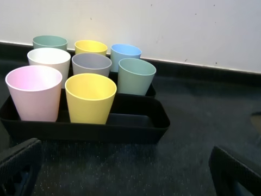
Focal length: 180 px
**Question:** What's the camera's distance to the grey cup at (91, 64) in centimetres? Format: JSON
**Answer:** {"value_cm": 35.8}

**Question:** In this picture, how far from the camera is the pink cup at (34, 93) in centimetres? Format: JSON
**Answer:** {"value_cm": 22.1}

**Question:** Along the viewing direction, how far away is the black tray at (136, 129) in centimetres? Format: JSON
**Answer:** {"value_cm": 27.4}

**Question:** The spot at pixel (140, 22) — depth in centimetres? Format: JSON
**Answer:** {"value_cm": 44.2}

